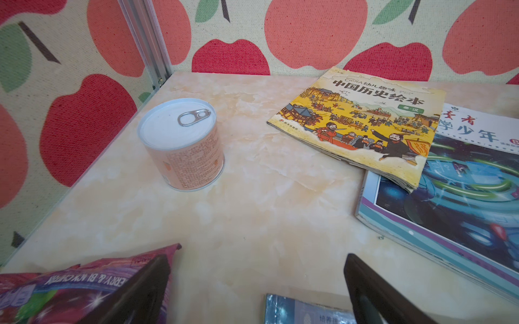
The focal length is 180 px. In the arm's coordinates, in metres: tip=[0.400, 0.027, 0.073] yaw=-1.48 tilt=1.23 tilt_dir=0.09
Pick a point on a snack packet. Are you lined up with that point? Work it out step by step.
Snack packet: pixel (70, 292)
Where the gripper would land if lowered vertically: (256, 287)
Error right in the image ≈ -0.119 m
Error up in the image ≈ -0.007 m
Image right, in the arm's axes = (cos(yaw), sin(yaw)) = (cos(-1.48), sin(-1.48)) = (0.091, -0.996)
Image up, in the arm's axes = (-sin(yaw), cos(yaw)) = (0.996, 0.091)
Move = error right × image right + error up × image up = -0.119 × (0.091, -0.996) + (-0.007) × (0.996, 0.091) = (-0.018, 0.118) m
Target = tip + move = (0.400, 0.027) + (-0.018, 0.118) = (0.382, 0.145) m
Length of the move = √((-0.018)² + 0.118²) = 0.119 m
Lined up (within 0.02 m)? 0.119 ≥ 0.02, so no
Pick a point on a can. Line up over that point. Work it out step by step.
Can: pixel (183, 143)
Where the gripper would land if lowered vertically: (256, 287)
Error right in the image ≈ -0.063 m
Error up in the image ≈ 0.088 m
Image right, in the arm's axes = (cos(yaw), sin(yaw)) = (cos(-1.48), sin(-1.48)) = (0.091, -0.996)
Image up, in the arm's axes = (-sin(yaw), cos(yaw)) = (0.996, 0.091)
Move = error right × image right + error up × image up = -0.063 × (0.091, -0.996) + 0.088 × (0.996, 0.091) = (0.082, 0.071) m
Target = tip + move = (0.400, 0.027) + (0.082, 0.071) = (0.482, 0.098) m
Length of the move = √(0.082² + 0.071²) = 0.108 m
Lined up already (within 0.02 m)? 0.108 ≥ 0.02, so no
